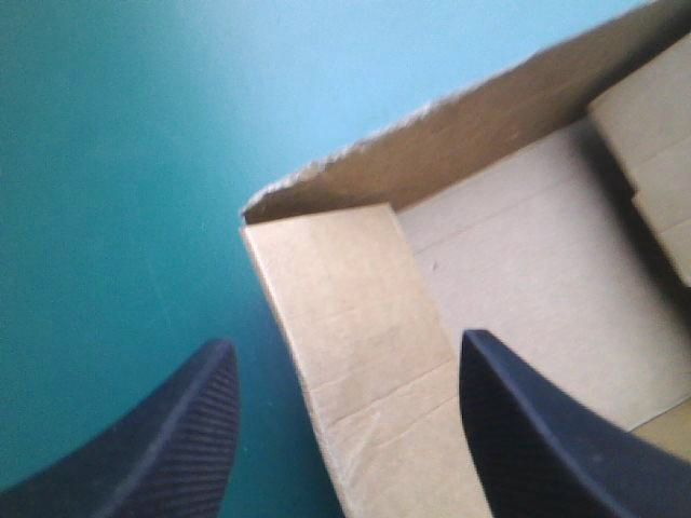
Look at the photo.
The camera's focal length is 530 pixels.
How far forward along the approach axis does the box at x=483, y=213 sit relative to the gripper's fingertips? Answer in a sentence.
Along where the gripper points, the separation between its tips and the box at x=483, y=213 is 8.3 inches.
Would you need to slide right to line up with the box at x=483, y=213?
yes
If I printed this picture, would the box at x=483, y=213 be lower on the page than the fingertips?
No.
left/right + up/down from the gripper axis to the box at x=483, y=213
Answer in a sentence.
Aligning the claw with the box at x=483, y=213 in the end effector's frame takes 3.4 inches to the right and 1.3 inches down.
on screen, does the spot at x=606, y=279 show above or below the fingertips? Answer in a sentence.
In the 2D image, the spot at x=606, y=279 is above the fingertips.
